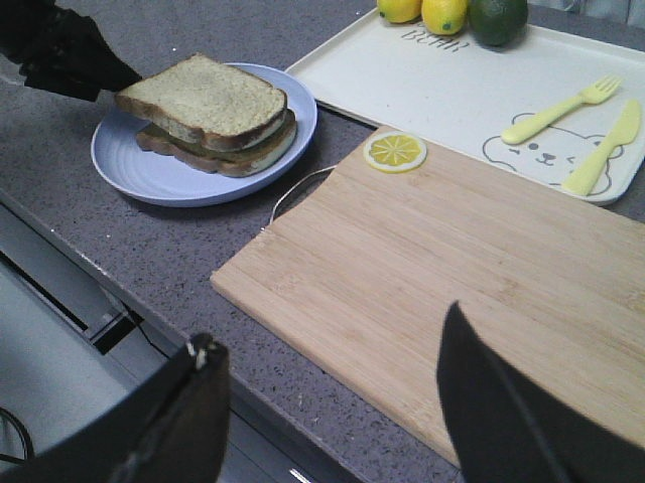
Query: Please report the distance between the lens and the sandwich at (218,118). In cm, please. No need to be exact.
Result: Approximately 45 centimetres.
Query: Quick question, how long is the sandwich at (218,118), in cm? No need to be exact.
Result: Approximately 16 centimetres.
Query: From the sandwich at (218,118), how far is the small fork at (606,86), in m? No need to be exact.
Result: Approximately 0.40 metres.
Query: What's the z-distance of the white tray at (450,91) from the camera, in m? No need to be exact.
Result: Approximately 0.55 metres.
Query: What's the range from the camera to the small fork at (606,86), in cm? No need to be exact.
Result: Approximately 52 centimetres.
